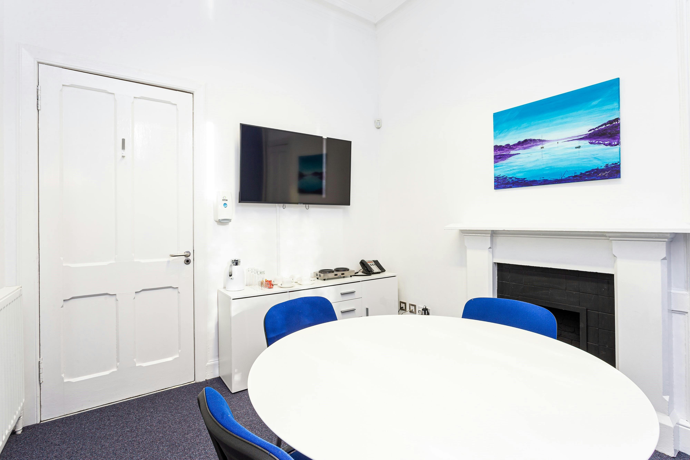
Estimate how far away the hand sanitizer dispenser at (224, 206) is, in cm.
279.9
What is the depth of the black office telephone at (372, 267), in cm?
360.2
